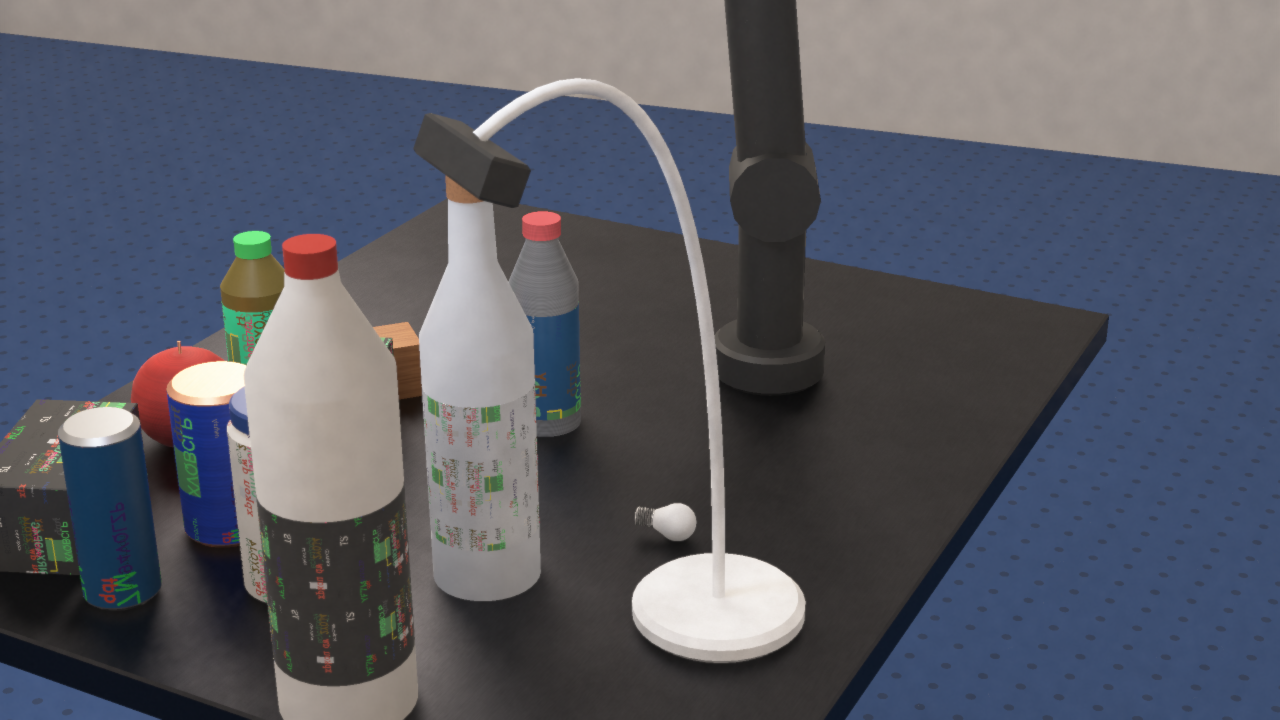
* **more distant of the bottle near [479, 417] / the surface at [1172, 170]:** the surface at [1172, 170]
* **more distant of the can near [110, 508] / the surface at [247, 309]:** the surface at [247, 309]
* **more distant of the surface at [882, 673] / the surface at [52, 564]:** the surface at [882, 673]
